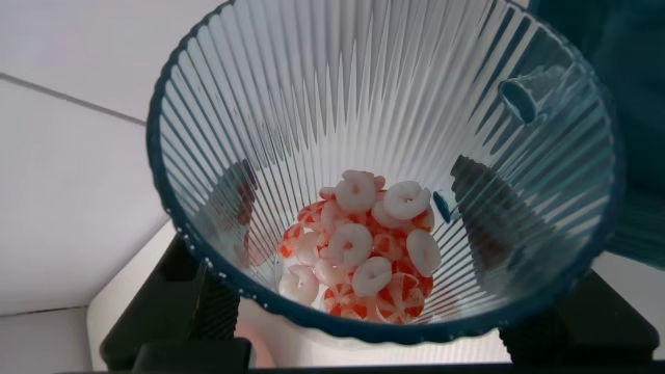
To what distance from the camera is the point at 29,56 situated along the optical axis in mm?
252

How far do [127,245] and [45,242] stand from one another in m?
0.097

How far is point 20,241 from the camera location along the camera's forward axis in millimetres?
392

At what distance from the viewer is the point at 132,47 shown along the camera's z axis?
27.8cm

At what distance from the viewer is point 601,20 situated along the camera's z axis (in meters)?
0.227

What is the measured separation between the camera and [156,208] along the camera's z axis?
0.454 m

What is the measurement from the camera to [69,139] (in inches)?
12.52

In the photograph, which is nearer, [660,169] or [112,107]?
[660,169]

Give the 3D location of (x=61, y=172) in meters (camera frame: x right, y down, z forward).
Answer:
(-0.274, -0.013, 0.344)

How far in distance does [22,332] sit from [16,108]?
397mm

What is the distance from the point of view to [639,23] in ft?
0.722

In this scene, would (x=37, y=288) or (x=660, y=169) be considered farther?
(x=37, y=288)

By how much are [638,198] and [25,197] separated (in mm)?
523

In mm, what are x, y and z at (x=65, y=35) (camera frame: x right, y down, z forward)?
(-197, -114, 251)

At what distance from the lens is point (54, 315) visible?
530 millimetres

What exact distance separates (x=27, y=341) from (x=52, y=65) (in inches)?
17.62

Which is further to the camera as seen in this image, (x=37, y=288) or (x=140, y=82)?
(x=37, y=288)

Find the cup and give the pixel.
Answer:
[384, 114]
